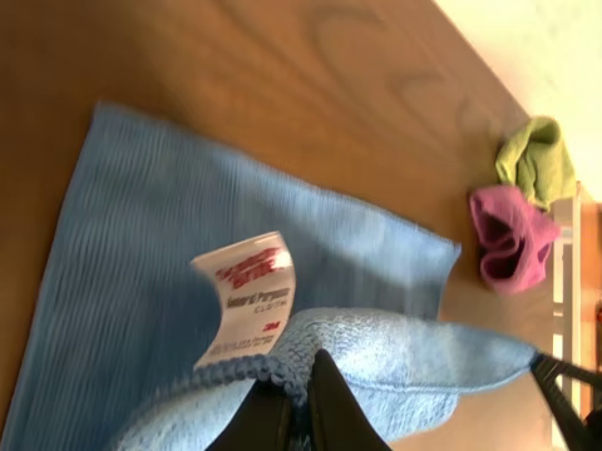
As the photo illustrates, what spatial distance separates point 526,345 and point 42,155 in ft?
1.026

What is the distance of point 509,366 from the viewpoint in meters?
0.274

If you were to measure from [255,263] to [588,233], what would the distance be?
1.422 m

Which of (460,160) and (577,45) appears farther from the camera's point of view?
(577,45)

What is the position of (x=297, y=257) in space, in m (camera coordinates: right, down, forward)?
(-0.002, 0.018, 0.229)

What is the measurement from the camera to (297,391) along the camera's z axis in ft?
0.237

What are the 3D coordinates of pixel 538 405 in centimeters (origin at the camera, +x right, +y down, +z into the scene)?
(41.9, 31.8, 71.6)

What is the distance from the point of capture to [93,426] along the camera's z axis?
0.475 feet

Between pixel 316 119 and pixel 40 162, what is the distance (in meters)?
0.153

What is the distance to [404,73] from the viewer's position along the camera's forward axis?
33.3 centimetres

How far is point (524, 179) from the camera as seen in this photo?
55.1 cm

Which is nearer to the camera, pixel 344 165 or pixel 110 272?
pixel 110 272

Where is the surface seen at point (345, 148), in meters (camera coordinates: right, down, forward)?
(0.029, -0.051, 0.269)

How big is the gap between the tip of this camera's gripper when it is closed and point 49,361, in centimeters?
9.2

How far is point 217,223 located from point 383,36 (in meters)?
0.212

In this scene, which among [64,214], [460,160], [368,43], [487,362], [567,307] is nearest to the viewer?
[64,214]

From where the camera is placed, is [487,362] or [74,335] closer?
[74,335]

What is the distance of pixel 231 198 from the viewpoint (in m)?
0.194

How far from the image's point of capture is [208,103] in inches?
7.29

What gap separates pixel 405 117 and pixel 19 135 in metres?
0.278

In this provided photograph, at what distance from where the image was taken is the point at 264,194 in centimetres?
21.1

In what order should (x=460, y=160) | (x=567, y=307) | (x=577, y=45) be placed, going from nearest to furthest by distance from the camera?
(x=460, y=160) < (x=577, y=45) < (x=567, y=307)

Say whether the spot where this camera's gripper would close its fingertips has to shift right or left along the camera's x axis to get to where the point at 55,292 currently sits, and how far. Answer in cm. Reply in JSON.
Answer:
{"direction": "left", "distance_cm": 8.1}

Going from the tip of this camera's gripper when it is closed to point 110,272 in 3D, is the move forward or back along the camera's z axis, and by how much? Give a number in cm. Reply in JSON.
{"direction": "forward", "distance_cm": 5.5}

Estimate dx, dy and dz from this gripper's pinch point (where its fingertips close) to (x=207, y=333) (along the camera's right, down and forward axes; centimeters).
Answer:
(-4.0, 1.5, 8.7)

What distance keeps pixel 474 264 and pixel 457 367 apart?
245 mm

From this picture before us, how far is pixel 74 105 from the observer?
0.141 meters
